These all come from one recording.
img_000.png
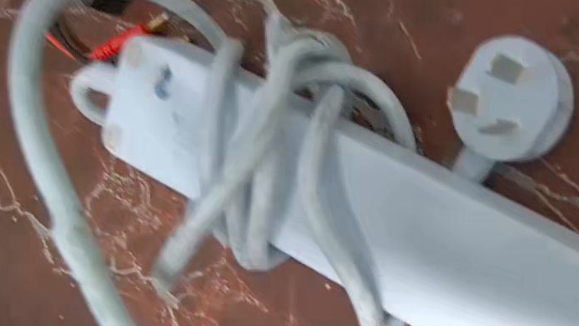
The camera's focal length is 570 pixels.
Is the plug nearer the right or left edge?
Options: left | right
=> right
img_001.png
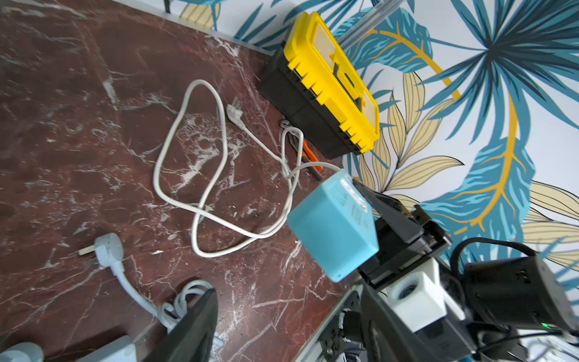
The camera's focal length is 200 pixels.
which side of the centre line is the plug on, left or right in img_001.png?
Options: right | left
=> left
